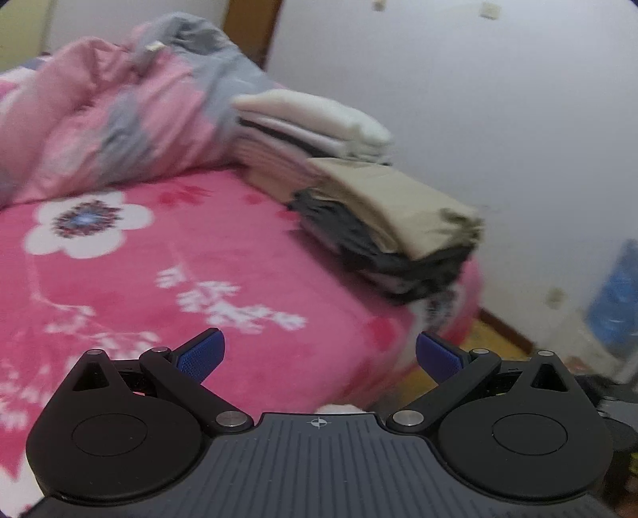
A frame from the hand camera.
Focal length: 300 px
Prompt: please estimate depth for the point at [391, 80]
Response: Around 124.3 cm.

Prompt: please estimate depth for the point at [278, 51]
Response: Around 164.2 cm.

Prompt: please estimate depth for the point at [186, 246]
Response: Around 39.4 cm.

